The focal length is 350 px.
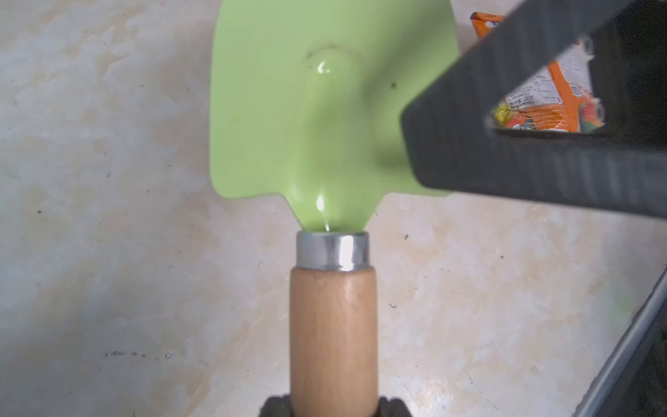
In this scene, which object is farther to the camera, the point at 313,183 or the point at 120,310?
the point at 120,310

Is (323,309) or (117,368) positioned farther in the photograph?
(117,368)

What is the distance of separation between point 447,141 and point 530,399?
0.886 feet

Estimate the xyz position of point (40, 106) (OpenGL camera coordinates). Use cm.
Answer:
(-19.1, 6.2, -22.0)

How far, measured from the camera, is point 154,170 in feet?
0.75

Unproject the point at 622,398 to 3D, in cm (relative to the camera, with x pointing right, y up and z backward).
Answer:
(21.4, -13.2, -26.8)

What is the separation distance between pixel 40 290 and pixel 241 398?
0.409ft

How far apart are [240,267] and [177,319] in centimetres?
4.6

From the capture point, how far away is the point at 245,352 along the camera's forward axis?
0.21 meters

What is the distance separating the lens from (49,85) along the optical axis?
0.23m

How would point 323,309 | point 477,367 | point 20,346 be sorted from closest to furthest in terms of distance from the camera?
point 323,309 < point 20,346 < point 477,367

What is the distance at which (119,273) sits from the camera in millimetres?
203

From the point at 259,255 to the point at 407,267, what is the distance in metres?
0.11

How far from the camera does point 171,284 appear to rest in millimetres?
209

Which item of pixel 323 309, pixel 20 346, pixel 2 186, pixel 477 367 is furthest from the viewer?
pixel 477 367

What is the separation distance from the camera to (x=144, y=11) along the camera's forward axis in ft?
0.88

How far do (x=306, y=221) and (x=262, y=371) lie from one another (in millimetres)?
156

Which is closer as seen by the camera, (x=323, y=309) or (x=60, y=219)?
(x=323, y=309)

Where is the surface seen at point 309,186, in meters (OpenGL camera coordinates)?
(-0.006, 0.005, -0.087)

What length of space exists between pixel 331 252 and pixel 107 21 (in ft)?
0.92

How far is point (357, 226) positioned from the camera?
86 millimetres

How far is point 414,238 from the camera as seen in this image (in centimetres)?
27.3

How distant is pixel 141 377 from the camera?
19.0 cm
